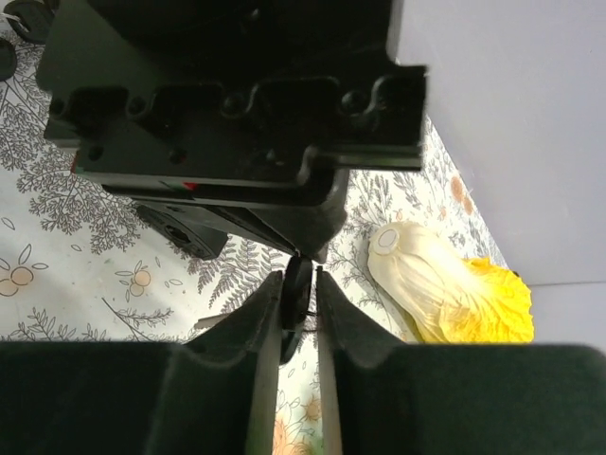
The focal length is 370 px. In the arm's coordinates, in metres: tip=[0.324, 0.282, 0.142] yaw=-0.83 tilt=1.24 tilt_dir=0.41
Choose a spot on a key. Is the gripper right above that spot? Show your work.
Key: pixel (34, 23)
Going straight down, the gripper lands at: (168, 294)
Error right in the image ≈ -0.094 m
Error up in the image ≈ 0.136 m
Image right, in the arm's axes = (cos(yaw), sin(yaw)) = (cos(-0.83), sin(-0.83)) = (0.675, -0.738)
Image up, in the arm's axes = (-sin(yaw), cos(yaw)) = (0.738, 0.675)
Move = error right × image right + error up × image up = -0.094 × (0.675, -0.738) + 0.136 × (0.738, 0.675) = (0.037, 0.161) m
Target = tip + move = (0.324, 0.282) + (0.037, 0.161) = (0.361, 0.443) m
Distance to move = √(0.037² + 0.161²) = 0.165 m
Lined up (within 0.02 m)? 0.165 ≥ 0.02, so no
